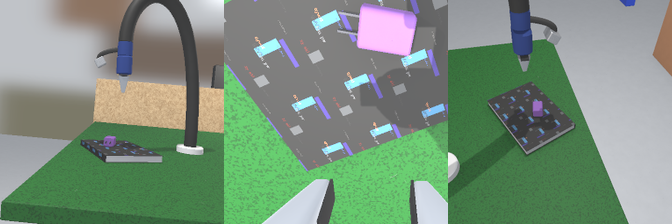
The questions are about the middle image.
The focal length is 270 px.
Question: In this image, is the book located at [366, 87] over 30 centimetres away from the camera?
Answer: no

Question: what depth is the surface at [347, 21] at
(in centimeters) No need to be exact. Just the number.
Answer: 23

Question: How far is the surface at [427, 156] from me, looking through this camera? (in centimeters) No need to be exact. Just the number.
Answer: 29

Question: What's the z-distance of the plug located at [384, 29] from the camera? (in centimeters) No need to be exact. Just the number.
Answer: 20

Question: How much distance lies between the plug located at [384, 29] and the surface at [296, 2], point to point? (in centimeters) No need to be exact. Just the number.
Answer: 7

